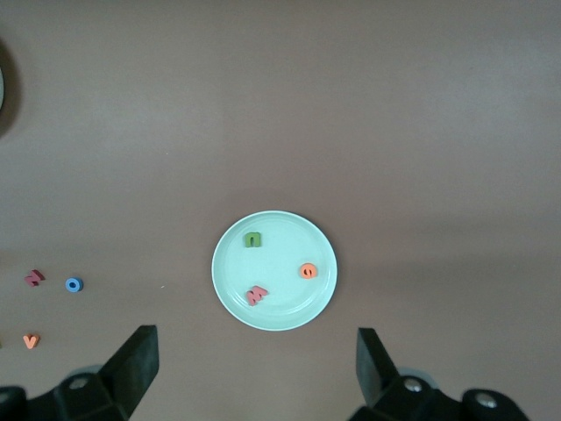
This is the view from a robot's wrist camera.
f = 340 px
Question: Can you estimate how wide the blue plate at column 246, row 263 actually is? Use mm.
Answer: About 198mm.

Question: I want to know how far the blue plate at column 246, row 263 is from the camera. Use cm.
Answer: Its depth is about 56cm.

